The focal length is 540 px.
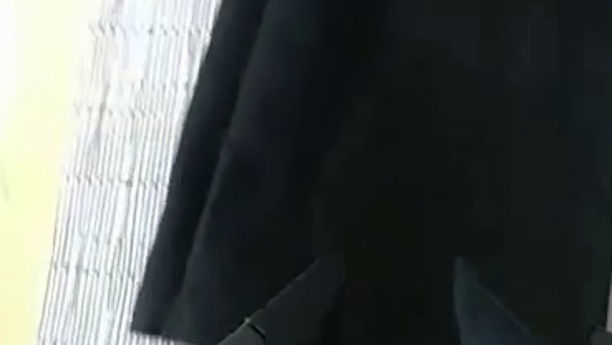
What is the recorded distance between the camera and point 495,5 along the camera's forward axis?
16.5cm

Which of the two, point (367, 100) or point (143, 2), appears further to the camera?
point (143, 2)

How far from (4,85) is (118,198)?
0.07 metres

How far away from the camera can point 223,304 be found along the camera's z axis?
154mm

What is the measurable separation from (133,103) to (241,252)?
0.07 meters

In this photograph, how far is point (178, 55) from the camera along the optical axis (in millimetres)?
196

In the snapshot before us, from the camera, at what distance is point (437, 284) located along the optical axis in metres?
0.15

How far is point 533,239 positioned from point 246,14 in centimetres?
11.2

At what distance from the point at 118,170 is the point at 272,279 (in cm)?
7.4

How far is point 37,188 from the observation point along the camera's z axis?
195 mm

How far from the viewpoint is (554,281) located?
144mm

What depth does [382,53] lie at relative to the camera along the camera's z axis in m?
0.16

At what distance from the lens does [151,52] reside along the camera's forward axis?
198 millimetres

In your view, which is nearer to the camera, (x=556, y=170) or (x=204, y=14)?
(x=556, y=170)

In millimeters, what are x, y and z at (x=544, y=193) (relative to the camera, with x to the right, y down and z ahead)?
(68, 6, 149)

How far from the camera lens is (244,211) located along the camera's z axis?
0.16 meters

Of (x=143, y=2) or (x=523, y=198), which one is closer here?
(x=523, y=198)

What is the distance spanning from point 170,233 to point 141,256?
0.02 metres

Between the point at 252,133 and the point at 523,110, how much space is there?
8.0 cm

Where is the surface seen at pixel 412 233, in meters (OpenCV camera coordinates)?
(0.030, 0.017, 0.150)

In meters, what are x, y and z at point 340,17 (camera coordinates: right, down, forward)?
(0.011, -0.048, 0.167)
